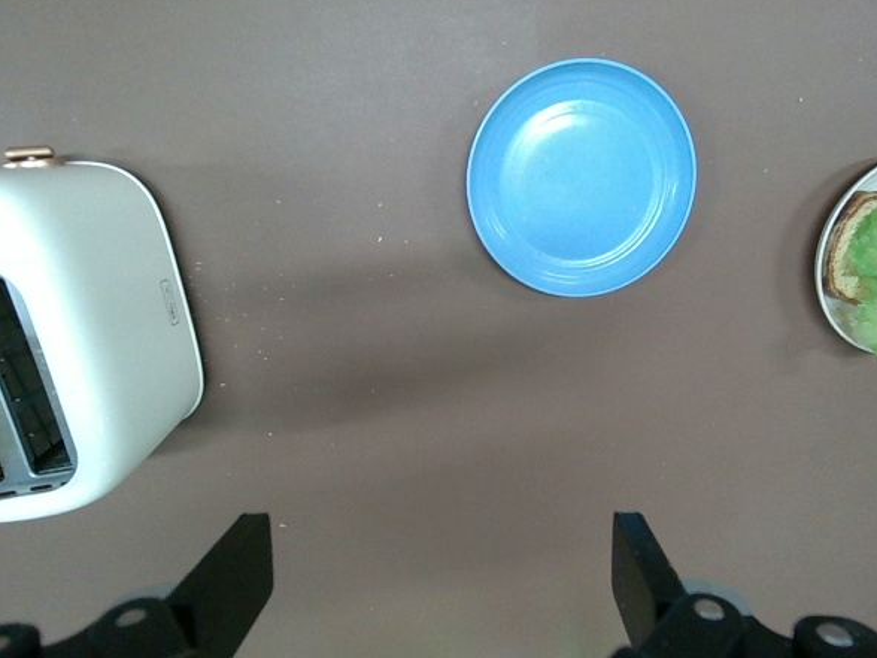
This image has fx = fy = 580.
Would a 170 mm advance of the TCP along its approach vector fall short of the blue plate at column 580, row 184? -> yes
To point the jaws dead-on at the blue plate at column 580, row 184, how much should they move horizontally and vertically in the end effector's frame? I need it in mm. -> 97 mm to the right and 138 mm up
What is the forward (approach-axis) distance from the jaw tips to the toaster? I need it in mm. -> 202 mm
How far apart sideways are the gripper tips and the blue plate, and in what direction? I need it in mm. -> 97 mm to the right
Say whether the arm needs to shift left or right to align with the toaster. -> left
